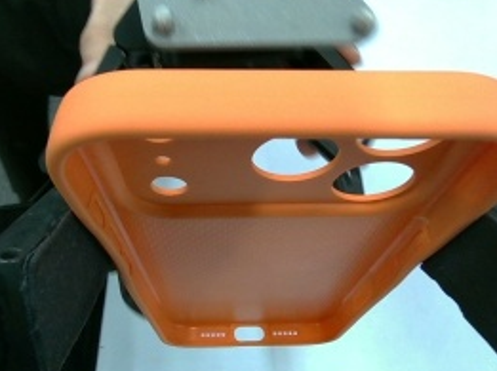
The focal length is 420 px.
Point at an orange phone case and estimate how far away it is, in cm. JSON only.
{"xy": [258, 255], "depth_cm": 9.8}
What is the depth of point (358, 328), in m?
0.253
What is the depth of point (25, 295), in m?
0.063
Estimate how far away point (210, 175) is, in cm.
7.3
